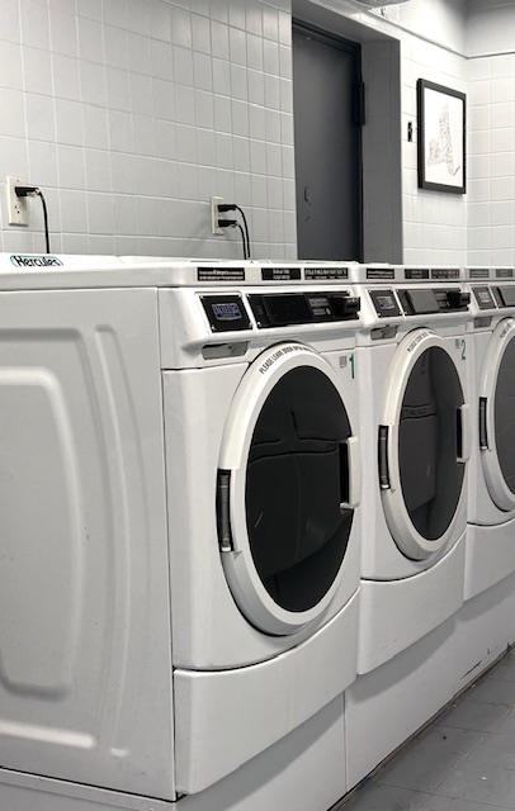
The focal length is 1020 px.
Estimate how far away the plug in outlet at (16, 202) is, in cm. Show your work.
Edge pixels: (15, 178), (18, 226)
True span ≈ 13.6 cm
Apparent span = √((18 - 15)² + (226 - 178)²) = 48 px
Depth = focal length × true span / apparent span = 1020 × 13.6 / 48 = 289.0 cm
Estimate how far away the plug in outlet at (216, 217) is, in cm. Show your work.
Edge pixels: (216, 196), (216, 234)
True span ≈ 13.9 cm
Apparent span = 234 - 196 = 38 px
Depth = focal length × true span / apparent span = 1020 × 13.9 / 38 = 373.1 cm
